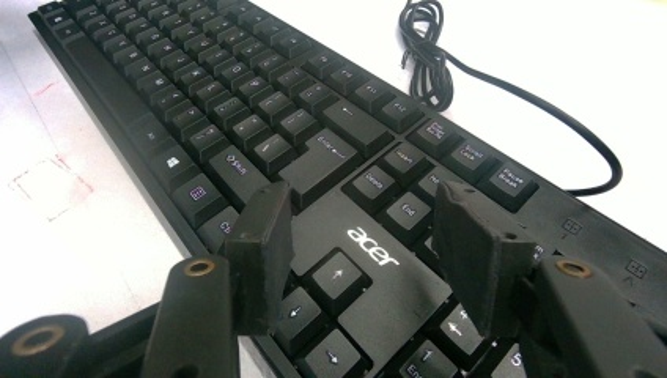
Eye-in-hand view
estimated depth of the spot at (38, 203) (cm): 17.0
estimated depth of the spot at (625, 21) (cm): 24.8
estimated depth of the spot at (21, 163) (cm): 18.8
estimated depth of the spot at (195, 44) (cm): 21.1
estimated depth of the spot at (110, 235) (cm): 15.8
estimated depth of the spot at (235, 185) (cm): 14.7
